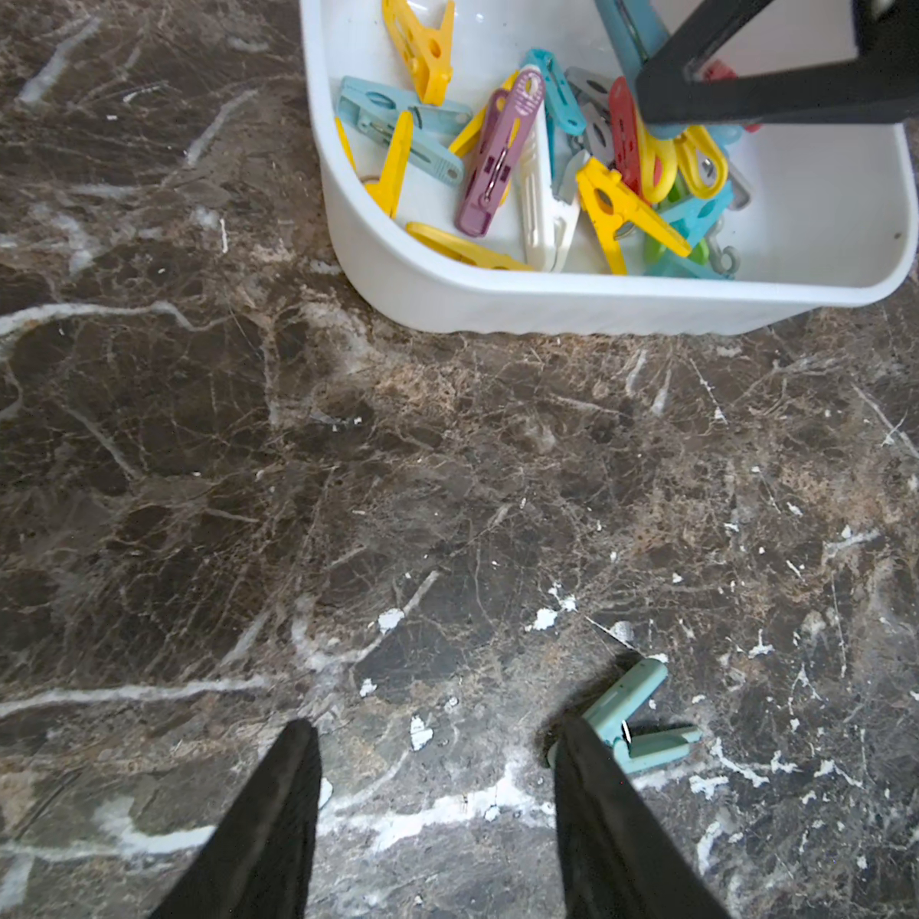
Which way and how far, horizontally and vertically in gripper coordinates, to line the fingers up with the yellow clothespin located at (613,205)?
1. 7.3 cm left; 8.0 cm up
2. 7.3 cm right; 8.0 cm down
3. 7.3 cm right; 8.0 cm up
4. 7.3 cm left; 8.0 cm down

3. 7.3 cm right; 8.0 cm up

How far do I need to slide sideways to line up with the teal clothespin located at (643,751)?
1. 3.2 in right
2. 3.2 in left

1. 3.2 in right

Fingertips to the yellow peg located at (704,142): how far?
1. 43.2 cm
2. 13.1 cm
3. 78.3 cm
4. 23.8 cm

4. 23.8 cm

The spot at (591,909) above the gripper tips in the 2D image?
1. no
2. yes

1. no

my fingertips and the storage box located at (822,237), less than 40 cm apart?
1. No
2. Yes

2. Yes

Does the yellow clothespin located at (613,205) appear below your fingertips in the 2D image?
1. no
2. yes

1. no

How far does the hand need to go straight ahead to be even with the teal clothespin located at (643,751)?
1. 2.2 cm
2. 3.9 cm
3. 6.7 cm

3. 6.7 cm

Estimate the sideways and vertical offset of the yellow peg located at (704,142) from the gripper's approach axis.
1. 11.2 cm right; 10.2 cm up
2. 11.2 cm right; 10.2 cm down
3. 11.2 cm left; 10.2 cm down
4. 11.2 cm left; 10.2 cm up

1. 11.2 cm right; 10.2 cm up

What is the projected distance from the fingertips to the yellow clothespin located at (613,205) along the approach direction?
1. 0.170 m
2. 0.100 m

1. 0.170 m

